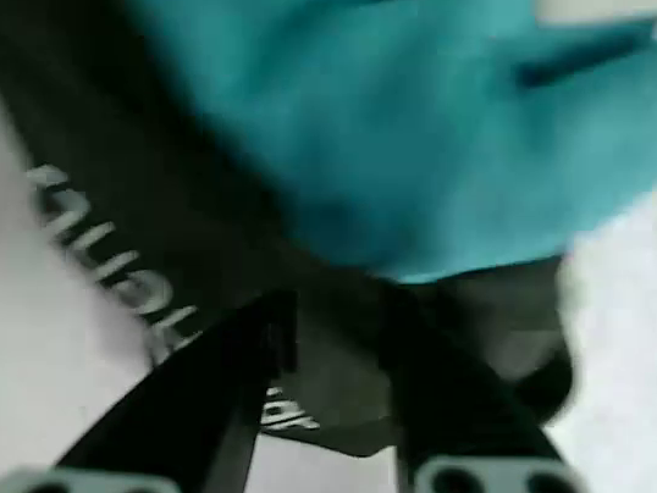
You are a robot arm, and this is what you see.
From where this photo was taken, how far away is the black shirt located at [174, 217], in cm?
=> It's roughly 16.7 cm from the lens.
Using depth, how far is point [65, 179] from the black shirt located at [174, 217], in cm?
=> About 3.3 cm, straight-line.
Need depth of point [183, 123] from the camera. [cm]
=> Approximately 15.5 cm.
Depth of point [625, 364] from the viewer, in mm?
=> Estimated at 208 mm.
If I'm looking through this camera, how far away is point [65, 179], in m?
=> The depth is 0.160 m.
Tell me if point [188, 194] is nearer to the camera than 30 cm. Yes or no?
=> Yes
